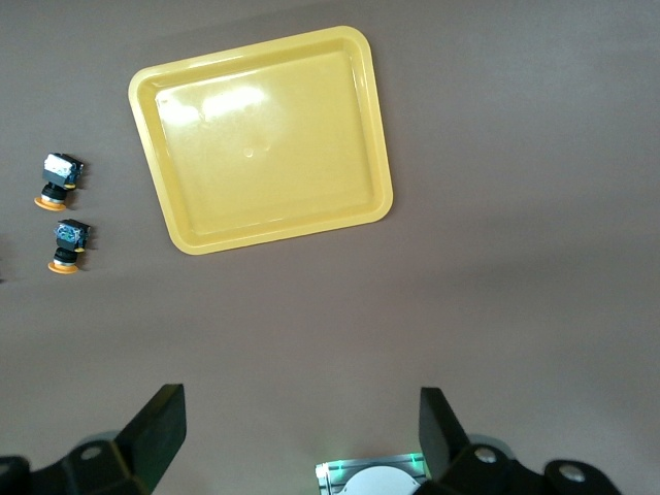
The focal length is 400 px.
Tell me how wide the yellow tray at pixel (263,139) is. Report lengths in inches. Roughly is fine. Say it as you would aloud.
thirteen inches
